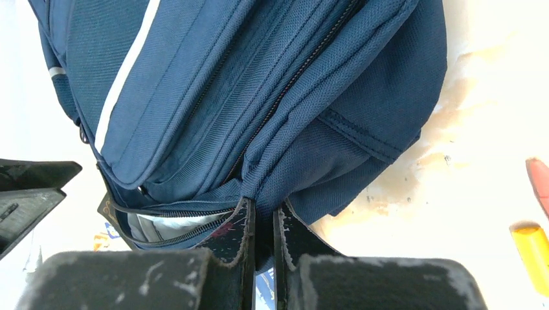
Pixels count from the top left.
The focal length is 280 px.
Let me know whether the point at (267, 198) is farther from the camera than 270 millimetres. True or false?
False

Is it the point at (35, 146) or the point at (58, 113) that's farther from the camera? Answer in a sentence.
The point at (35, 146) is further.

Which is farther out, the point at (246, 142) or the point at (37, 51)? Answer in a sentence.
The point at (37, 51) is further.

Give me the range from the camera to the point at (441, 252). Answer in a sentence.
I'd estimate 162 millimetres.

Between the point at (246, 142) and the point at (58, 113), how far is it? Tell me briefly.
Roughly 537 millimetres.

